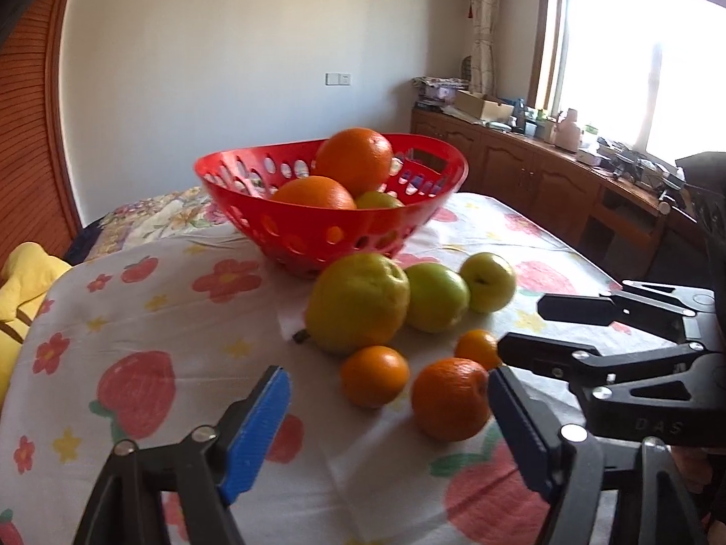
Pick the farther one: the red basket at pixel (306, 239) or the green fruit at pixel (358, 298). The red basket.
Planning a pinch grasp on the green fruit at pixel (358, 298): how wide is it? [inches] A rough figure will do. ~2in.
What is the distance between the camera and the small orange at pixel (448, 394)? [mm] ~141mm.
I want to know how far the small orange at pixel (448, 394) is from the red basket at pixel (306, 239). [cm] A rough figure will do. ~13cm.
